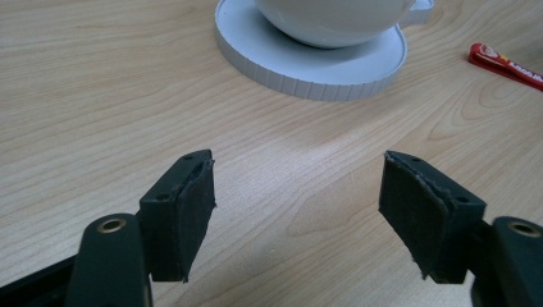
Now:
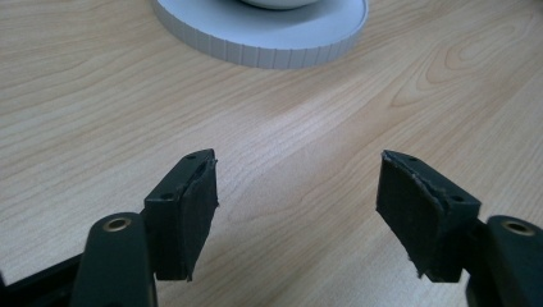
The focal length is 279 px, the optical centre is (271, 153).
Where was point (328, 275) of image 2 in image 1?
[374, 288]
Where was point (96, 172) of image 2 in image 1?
hidden
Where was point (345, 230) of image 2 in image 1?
[388, 250]
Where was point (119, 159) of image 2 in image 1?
hidden
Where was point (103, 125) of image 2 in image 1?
[180, 144]
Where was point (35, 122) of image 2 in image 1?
[126, 138]
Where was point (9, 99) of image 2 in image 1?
[107, 118]
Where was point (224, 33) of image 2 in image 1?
[281, 69]
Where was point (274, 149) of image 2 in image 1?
[324, 172]
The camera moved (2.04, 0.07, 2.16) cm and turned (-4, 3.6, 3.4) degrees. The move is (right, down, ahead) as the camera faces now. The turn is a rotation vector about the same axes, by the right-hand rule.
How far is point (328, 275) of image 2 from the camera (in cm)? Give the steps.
In image 1: (374, 288)
Lens distortion: small
With the camera's turn undone = (374, 288) rotated by (4, -3.6, -3.4) degrees = (359, 257)
Shift in x = 359 − 328 = 31 px
Pixels from centre = 359 − 271 = 88 px
Depth = (focal length × move right − pixels from centre × move ahead) / shift = (279 × 2.04 − 88 × 2.16) / 31 = (569.16 − 190.08) / 31 = 379.08 / 31 = 12.2 cm
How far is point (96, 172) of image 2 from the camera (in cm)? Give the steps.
In image 1: hidden, so can't triangulate
Estimated depth ≈ 12.8 cm
